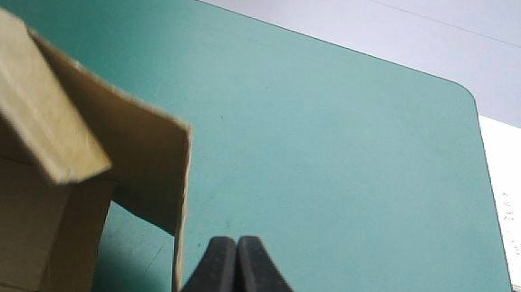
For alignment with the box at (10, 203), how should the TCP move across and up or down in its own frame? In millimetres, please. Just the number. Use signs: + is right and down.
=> (-190, 106)
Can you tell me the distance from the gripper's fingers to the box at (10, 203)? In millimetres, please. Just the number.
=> 324
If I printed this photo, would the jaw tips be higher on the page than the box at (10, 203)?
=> no
